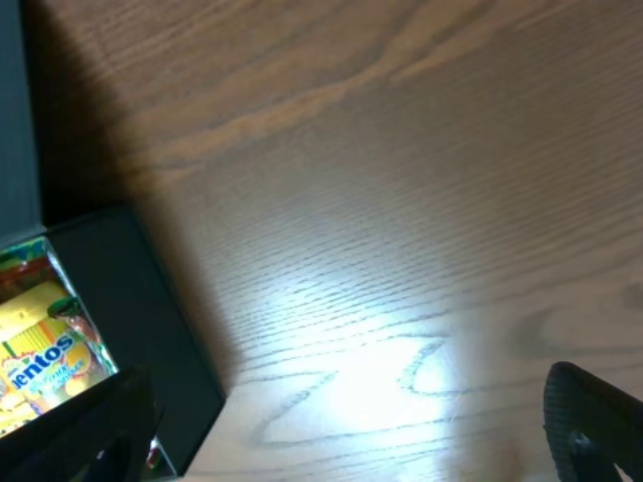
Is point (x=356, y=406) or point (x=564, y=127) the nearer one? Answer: point (x=564, y=127)
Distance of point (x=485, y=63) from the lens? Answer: 25.5 cm
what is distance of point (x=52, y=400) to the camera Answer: 29.5 cm
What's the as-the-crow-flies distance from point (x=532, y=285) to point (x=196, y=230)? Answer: 24.1 cm
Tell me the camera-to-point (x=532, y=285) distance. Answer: 29.0 cm
